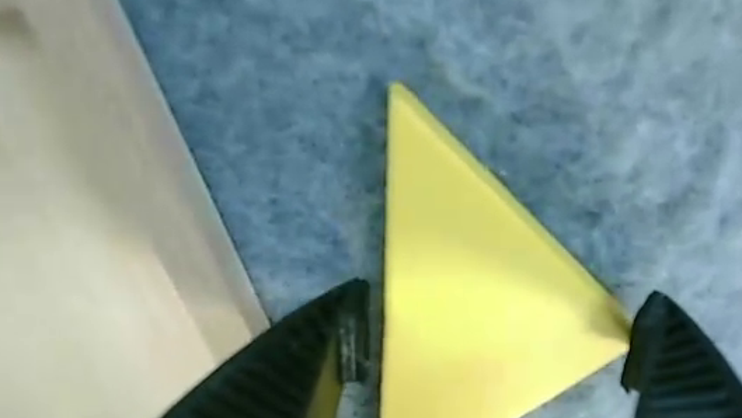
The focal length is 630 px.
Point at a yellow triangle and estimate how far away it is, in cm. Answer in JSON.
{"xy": [500, 321], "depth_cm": 11.5}
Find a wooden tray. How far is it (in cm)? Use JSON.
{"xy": [101, 292], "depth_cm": 12.3}
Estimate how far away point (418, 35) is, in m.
0.100
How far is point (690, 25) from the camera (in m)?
0.099
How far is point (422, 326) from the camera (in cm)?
11.6
